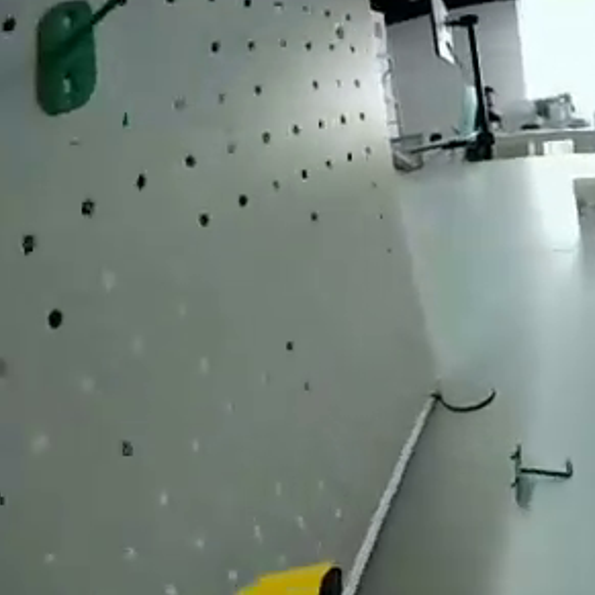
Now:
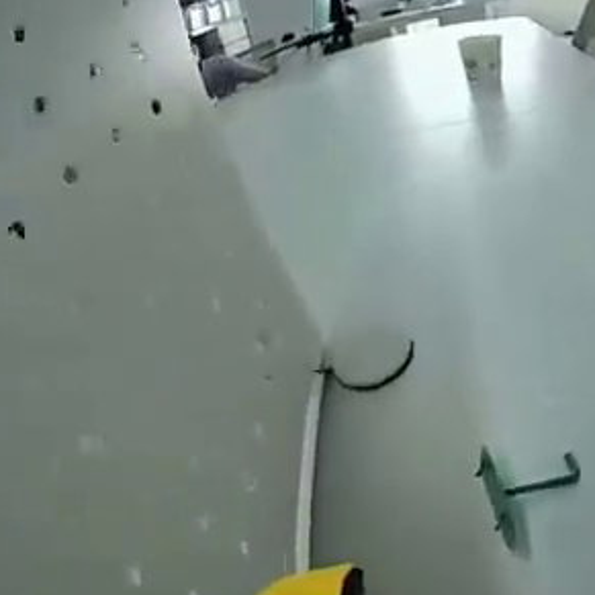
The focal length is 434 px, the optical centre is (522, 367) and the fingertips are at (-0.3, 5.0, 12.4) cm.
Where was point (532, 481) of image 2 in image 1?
[541, 468]
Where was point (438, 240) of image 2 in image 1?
[533, 328]
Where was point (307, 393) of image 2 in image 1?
[420, 409]
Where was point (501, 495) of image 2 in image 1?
[519, 470]
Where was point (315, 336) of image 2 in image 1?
[434, 370]
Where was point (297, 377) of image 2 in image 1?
[415, 397]
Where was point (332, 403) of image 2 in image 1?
[434, 417]
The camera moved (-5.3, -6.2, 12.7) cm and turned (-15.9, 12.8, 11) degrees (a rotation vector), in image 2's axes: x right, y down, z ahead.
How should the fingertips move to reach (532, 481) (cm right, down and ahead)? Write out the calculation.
Match in image 1: (541, 468)
Lens distortion: small
With the camera's turn undone = (541, 468) rotated by (15.9, -12.8, -11) degrees = (451, 350)
Disparity in y = 350 − 481 = -131 px
Pixels from centre = 350 − 367 = -17 px
Depth = (focal length × move down − pixels from centre × move ahead) / disparity = (434 × (-6.2) − (-17) × 12.7) / (-131) = (-2690.8 − (-215.9)) / (-131) = -2474.9 / (-131) = 18.9 cm
Right of the camera = (x − centre x) × depth / focal length = (532 − 522) × 18.9 / 434 = 0.4 cm
Down from the camera = (y − centre y) × depth / focal length = (481 − 367) × 18.9 / 434 = 5.0 cm
Offset = (right, down, depth) − fingertips = (0.4, 5.0, 18.9) − (-0.3, 5.0, 12.4) = (0.7, 0.0, 6.5) cm
Between the fingers? no
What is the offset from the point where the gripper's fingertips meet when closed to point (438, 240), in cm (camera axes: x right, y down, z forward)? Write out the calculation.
Match in image 1: (533, 328)
Lens distortion: too large to triangulate
Depth by eye ≈ 31.0 cm
Right of the camera ≈ -6.3 cm
Down from the camera ≈ -9.5 cm
Offset = (right, down, depth) − fingertips = (-6.3, -9.5, 31.0) − (-0.3, 5.0, 12.4) = (-6.0, -14.5, 18.6) cm
Between the fingers? no
